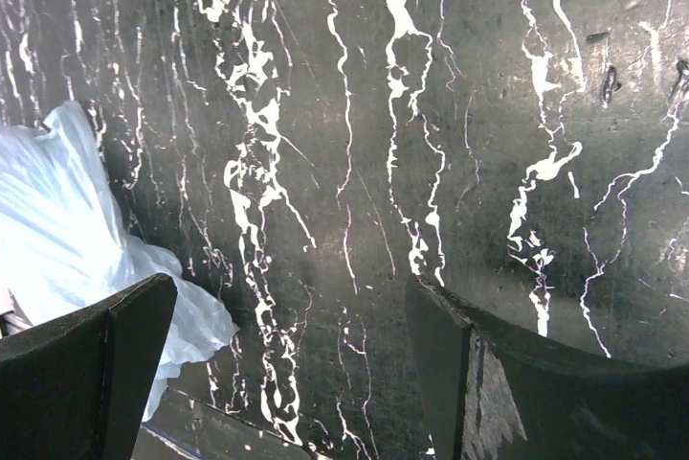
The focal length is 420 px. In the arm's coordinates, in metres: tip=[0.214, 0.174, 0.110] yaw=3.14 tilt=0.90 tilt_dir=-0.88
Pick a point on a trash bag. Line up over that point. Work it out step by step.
Trash bag: at (21, 174)
Where the gripper would land: (406, 234)
Offset right in the picture ~ -0.337 m
Offset up in the picture ~ 0.021 m
Picture right, in the arm's axes = (cos(yaw), sin(yaw)) = (cos(3.14), sin(3.14)) = (-1.000, 0.002)
Picture up, in the arm's axes = (-sin(yaw), cos(yaw)) = (-0.002, -1.000)
Move = offset right * picture right + offset up * picture up = -0.337 * (-1.000, 0.002) + 0.021 * (-0.002, -1.000) = (0.337, -0.022) m
Target = tip + move = (0.214, 0.174) + (0.337, -0.022) = (0.551, 0.152) m
Length of the move = sqrt(0.337**2 + (-0.022)**2) = 0.338 m
Lined up already (within 0.02 m)? 0.338 >= 0.02, so no
